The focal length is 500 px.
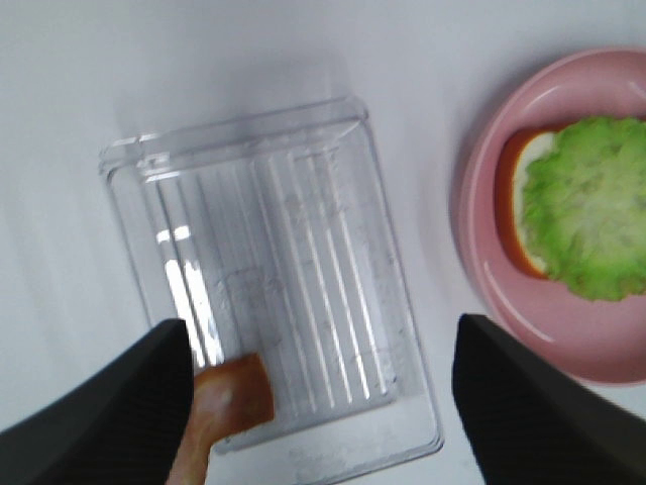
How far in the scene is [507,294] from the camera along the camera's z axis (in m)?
0.32

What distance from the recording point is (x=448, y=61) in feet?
1.02

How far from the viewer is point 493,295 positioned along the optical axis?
0.30 m

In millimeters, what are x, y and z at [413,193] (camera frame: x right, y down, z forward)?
(57, -17, 310)

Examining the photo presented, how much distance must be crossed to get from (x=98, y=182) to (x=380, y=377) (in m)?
0.20

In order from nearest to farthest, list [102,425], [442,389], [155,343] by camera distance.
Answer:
[102,425], [155,343], [442,389]

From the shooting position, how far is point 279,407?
0.991 feet

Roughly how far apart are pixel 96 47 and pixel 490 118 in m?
0.23

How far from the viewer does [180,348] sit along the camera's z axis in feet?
0.36

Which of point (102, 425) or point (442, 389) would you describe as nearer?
point (102, 425)

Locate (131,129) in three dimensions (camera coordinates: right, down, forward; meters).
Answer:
(-0.105, -0.050, 0.279)

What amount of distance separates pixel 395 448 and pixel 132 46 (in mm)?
286

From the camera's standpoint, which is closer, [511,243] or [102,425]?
[102,425]

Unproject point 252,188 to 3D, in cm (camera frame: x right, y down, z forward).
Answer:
(-4.0, -1.9, 29.2)

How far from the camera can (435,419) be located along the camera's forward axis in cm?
32.1

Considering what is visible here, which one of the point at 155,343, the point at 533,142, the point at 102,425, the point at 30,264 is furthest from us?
the point at 533,142

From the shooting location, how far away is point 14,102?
26.7 centimetres

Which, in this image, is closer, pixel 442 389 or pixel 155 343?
pixel 155 343

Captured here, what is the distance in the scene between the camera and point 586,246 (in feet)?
0.99

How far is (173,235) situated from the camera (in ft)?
0.94

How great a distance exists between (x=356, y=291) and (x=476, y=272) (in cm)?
7.3

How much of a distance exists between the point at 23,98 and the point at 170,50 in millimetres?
81

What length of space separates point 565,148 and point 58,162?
28.7cm
